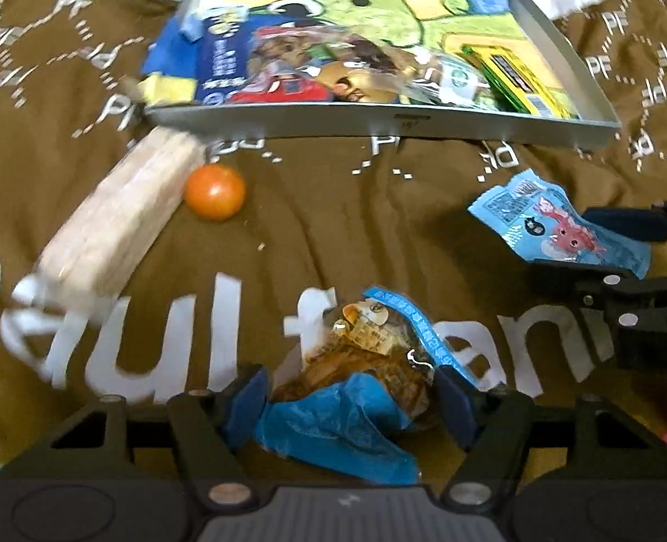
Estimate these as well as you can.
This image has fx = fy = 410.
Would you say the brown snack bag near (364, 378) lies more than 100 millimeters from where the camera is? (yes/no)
Yes.
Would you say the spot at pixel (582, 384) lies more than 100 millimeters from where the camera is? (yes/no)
Yes.
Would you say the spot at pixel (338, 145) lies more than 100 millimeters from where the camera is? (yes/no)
Yes.
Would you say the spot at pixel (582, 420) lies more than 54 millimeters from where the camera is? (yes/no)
Yes.
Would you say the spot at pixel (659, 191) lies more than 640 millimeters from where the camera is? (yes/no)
No.
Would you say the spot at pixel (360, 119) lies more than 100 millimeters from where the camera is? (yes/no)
Yes.
